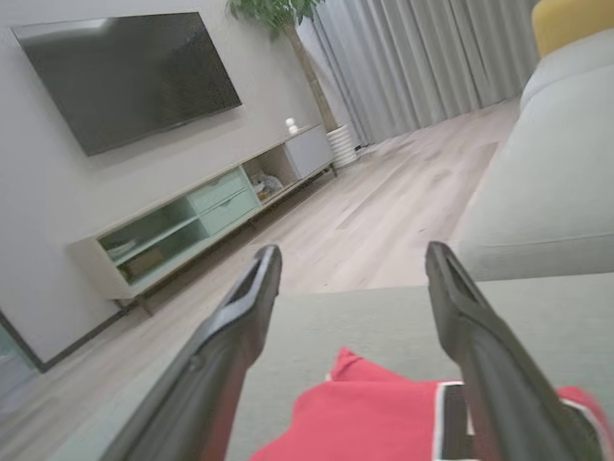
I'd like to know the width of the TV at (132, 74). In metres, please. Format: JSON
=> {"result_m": 0.726}
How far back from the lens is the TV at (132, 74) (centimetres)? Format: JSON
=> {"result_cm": 216.2}
